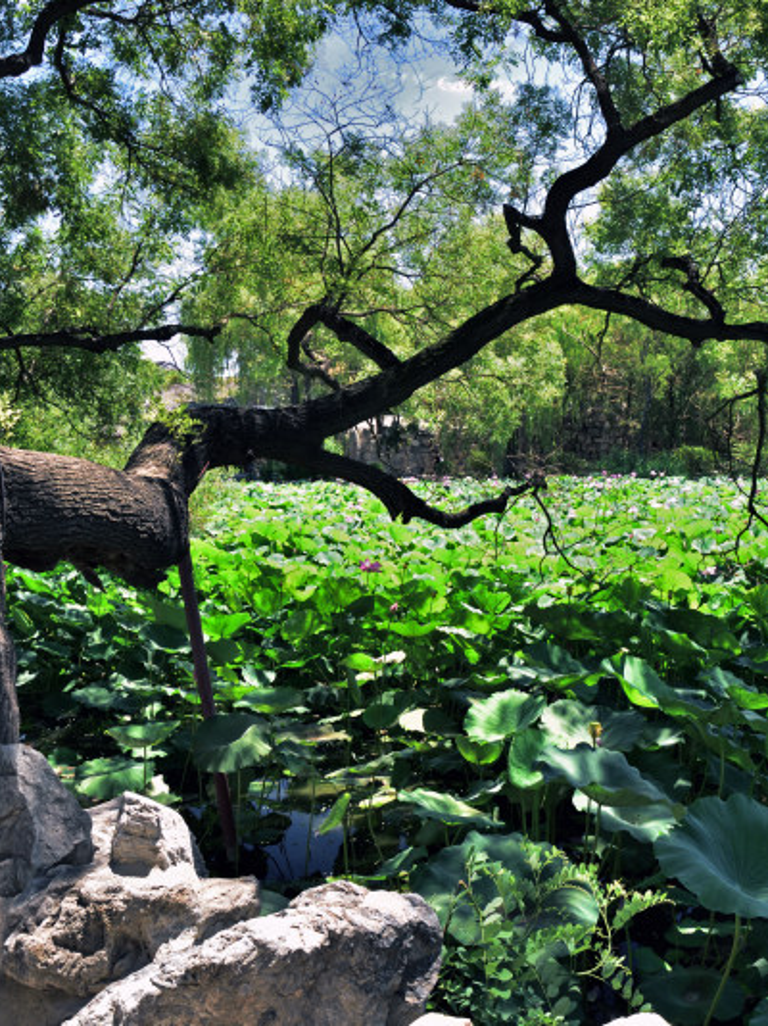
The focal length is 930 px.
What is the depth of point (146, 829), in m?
1.943
